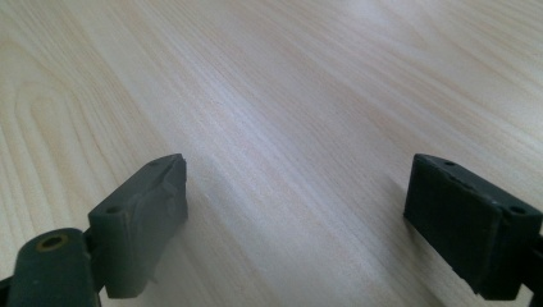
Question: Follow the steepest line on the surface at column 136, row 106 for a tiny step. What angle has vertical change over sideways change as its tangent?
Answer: 0°

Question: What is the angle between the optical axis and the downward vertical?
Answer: 28°

